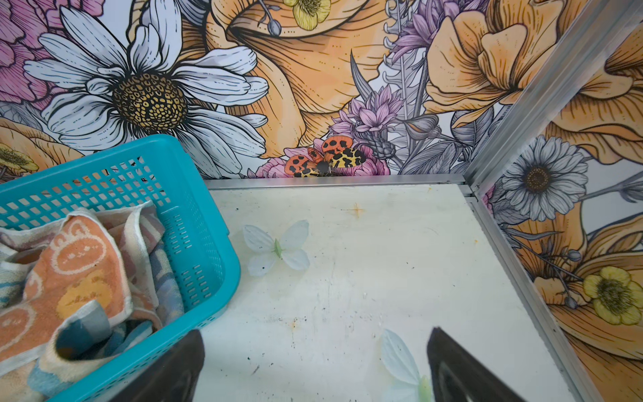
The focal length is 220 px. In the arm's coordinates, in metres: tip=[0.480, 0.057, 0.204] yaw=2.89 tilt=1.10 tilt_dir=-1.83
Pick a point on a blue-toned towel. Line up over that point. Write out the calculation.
Blue-toned towel: pixel (166, 278)
Spot straight below the gripper: (311, 372)
Offset right in the picture ≈ -0.195 m
Offset up in the picture ≈ 0.100 m
Picture right, in the arm's axes = (cos(yaw), sin(yaw)) = (cos(2.89), sin(2.89)) = (-0.969, 0.249)
Picture up, in the arm's axes = (-sin(yaw), cos(yaw)) = (-0.249, -0.969)
Move = offset right * picture right + offset up * picture up = -0.195 * (-0.969, 0.249) + 0.100 * (-0.249, -0.969) = (0.164, -0.145) m
Target = tip + move = (0.480, 0.057) + (0.164, -0.145) = (0.644, -0.088) m
Distance to move = sqrt(0.164^2 + (-0.145)^2) = 0.219 m
Lined up before moving (within 0.02 m)? 0.219 >= 0.02, so no
